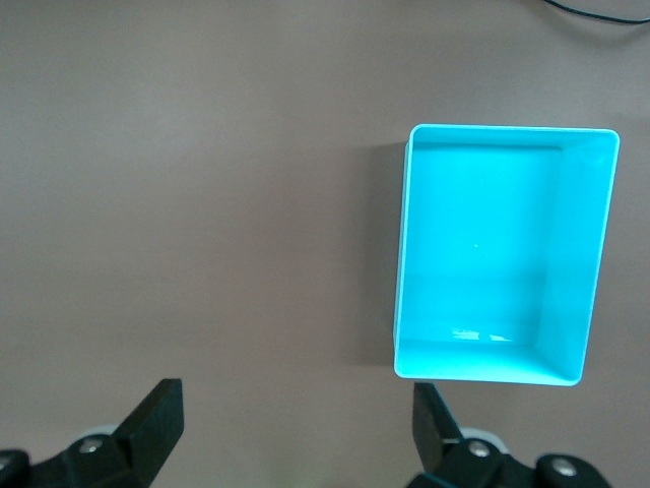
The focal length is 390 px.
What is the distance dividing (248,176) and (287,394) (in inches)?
13.88

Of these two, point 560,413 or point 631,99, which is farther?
point 560,413

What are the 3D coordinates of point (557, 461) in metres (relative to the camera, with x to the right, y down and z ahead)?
(0.057, 0.054, 0.097)

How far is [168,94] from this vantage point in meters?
0.558

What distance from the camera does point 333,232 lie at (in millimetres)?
584

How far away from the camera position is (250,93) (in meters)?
0.553

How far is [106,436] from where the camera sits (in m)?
0.110

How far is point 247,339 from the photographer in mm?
622

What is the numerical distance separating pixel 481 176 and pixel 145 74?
0.501 meters

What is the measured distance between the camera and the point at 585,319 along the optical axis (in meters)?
0.498

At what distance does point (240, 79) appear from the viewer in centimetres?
55.0

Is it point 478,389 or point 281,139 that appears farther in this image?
point 478,389

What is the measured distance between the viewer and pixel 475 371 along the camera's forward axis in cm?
52.4

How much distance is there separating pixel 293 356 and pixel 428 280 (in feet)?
0.795

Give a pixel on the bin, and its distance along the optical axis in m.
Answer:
(577, 254), 0.516 m

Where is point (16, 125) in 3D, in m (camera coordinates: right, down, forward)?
(-0.460, -0.178, 0.577)

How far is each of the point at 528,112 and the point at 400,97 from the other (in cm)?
17.8

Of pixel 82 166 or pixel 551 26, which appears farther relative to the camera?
pixel 82 166
